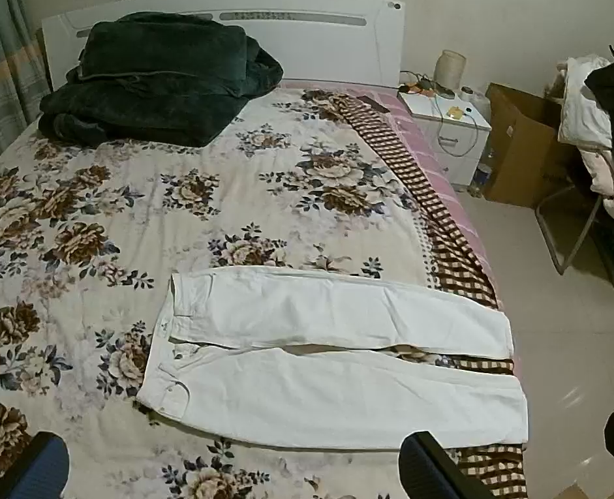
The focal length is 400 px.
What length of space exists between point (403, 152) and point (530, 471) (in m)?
1.269

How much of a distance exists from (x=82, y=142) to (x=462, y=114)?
174.1 centimetres

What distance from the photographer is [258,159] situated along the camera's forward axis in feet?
4.320

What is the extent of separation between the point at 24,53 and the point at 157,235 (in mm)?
1441

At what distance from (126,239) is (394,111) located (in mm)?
1269

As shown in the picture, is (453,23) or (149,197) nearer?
(149,197)

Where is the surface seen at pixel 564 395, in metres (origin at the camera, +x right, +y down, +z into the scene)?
(1.156, 0.555, 1.407)

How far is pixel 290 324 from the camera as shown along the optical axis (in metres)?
0.877

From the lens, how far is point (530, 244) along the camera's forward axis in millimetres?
2001

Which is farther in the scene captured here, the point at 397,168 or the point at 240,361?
the point at 397,168

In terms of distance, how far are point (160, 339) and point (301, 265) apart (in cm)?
38.6

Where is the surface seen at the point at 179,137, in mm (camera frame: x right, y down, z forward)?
(-432, -406, 1336)

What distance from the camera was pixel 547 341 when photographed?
1583 millimetres

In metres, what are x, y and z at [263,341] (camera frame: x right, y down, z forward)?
(-0.092, 0.196, 0.840)

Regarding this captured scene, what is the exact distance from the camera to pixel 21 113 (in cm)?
153.8

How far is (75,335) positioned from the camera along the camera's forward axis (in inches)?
31.19

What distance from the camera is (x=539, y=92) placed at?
2.046 meters

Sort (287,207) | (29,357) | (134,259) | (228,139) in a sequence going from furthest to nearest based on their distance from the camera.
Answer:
(228,139) → (287,207) → (134,259) → (29,357)

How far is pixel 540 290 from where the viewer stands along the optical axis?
178.5cm

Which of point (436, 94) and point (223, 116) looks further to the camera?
point (436, 94)

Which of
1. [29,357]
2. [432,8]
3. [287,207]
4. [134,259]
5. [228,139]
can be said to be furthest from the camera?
[432,8]

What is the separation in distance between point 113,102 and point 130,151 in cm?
21.5

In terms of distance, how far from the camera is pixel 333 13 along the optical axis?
170.5 cm
